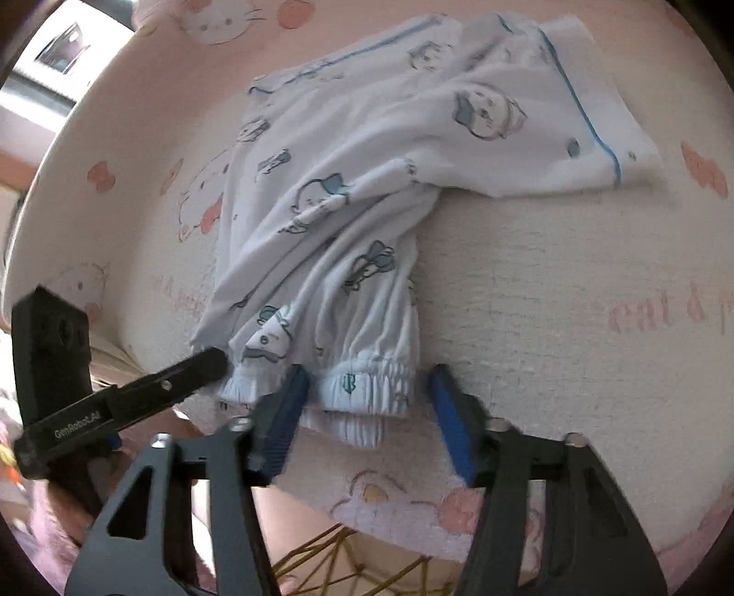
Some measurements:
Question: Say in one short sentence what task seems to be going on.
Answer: A gripper seems to be handling or folding a small piece of clothing.

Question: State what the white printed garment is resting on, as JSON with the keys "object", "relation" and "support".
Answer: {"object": "white printed garment", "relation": "on", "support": "pale surface with pink cartoon prints"}

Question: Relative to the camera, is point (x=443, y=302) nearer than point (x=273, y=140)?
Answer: Yes

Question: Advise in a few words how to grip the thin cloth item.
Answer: Pinch a fold gently, avoid stretching

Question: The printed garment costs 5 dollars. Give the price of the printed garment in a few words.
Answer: 5 dollars

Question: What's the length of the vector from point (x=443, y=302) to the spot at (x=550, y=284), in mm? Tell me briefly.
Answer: Roughly 49 mm in a straight line.

